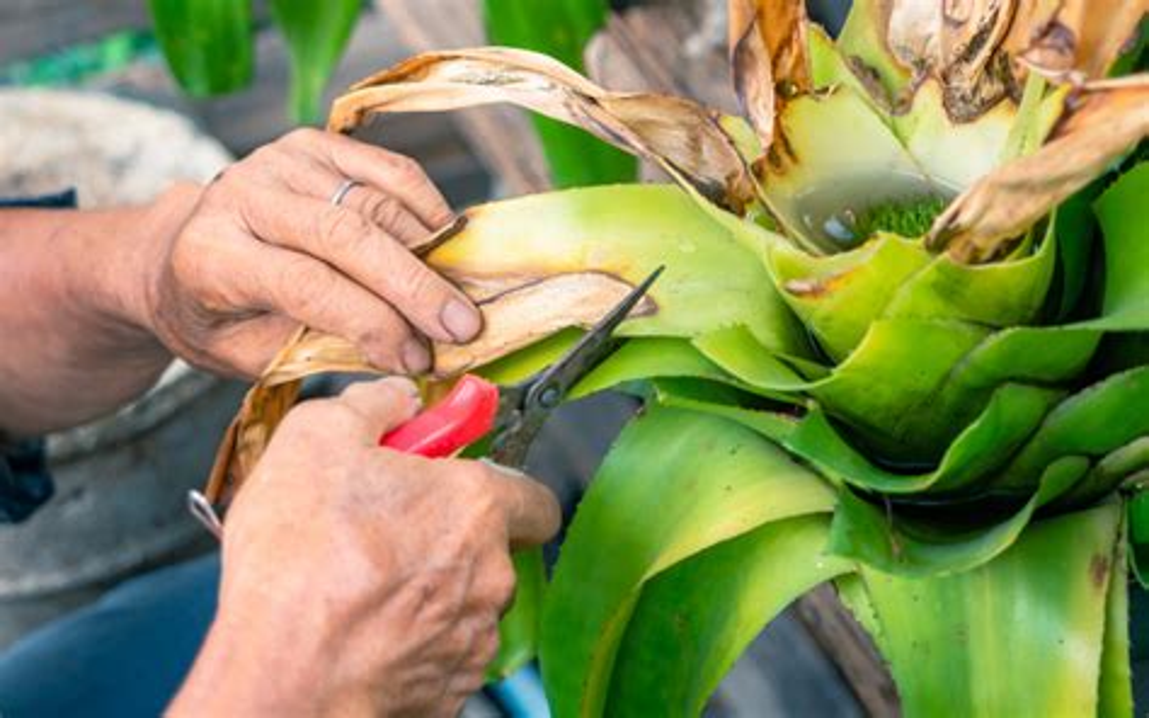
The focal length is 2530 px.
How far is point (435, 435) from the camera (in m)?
0.846
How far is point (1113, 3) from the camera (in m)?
0.784
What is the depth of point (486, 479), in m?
0.840
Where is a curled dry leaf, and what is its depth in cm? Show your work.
Pixel: (502, 335)
Opposite edges: (216, 457), (614, 277)
Apparent size = √((614 − 216)² + (457 − 277)²) = 437 px
Real size ≈ 15.2 cm
Depth = focal length × real size / apparent size = 2530 × 15.2 / 437 = 88.0 cm
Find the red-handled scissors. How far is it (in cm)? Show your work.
Pixel: (488, 408)
Opposite edges: (216, 534), (658, 277)
Apparent size = √((658 − 216)² + (534 − 277)²) = 511 px
Real size ≈ 17.2 cm
Depth = focal length × real size / apparent size = 2530 × 17.2 / 511 = 85.2 cm
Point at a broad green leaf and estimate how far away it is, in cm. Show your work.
Pixel: (633, 258)
Opposite edges: (473, 219), (789, 311)
Apparent size = √((789 − 473)² + (311 − 219)²) = 329 px
Real size ≈ 11.3 cm
Depth = focal length × real size / apparent size = 2530 × 11.3 / 329 = 86.9 cm
